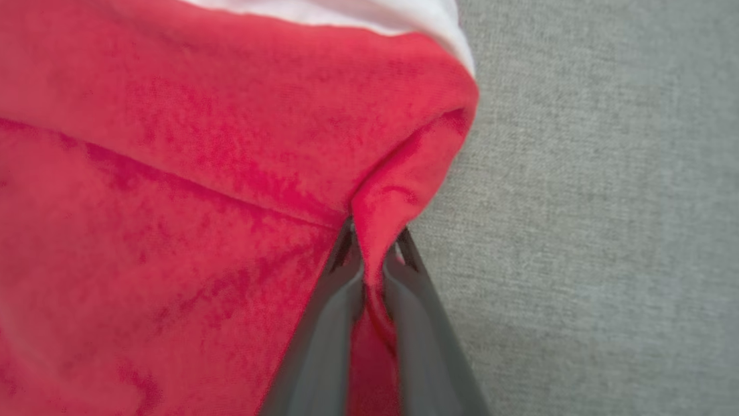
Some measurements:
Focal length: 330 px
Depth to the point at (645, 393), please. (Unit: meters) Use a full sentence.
Seen from the camera, the point at (645, 393) lies at a depth of 0.104 meters.
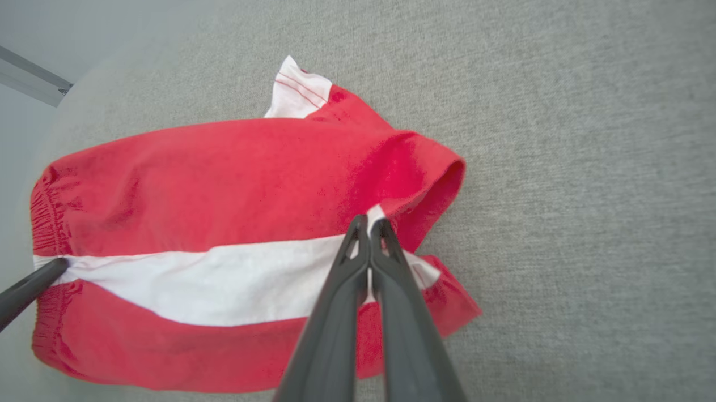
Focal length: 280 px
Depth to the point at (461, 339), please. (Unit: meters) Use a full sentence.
Seen from the camera, the point at (461, 339) lies at a depth of 0.119 meters.
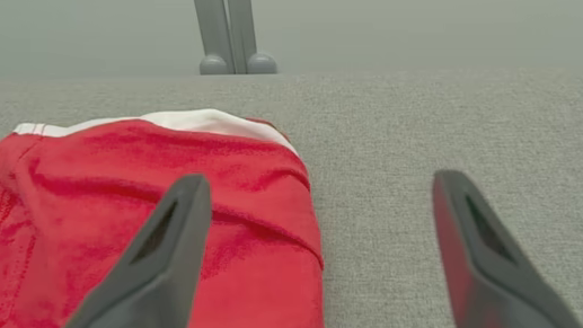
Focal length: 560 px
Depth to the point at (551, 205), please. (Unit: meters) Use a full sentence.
Seen from the camera, the point at (551, 205) lies at a depth of 0.315 meters.
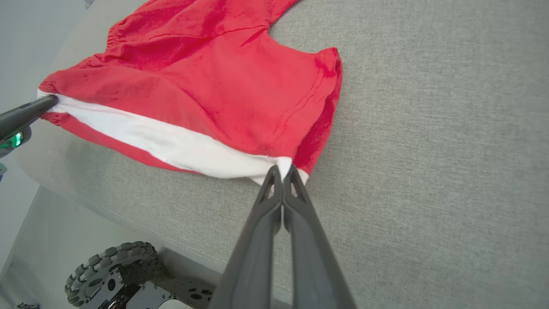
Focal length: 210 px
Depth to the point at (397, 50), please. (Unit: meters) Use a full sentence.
Seen from the camera, the point at (397, 50) lies at a depth of 0.188 meters.
